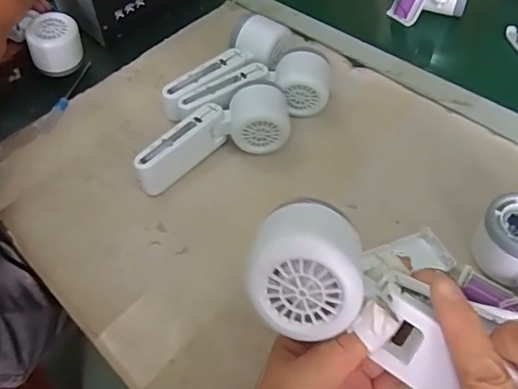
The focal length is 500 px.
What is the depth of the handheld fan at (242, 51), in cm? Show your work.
Edges: (169, 120), (279, 23)
Real size ≈ 16.2 cm
Size in the image = √((279 - 169)² + (120 - 23)²) = 147 px
Depth = focal length × real size / size in the image = 500 × 16.2 / 147 = 55.1 cm
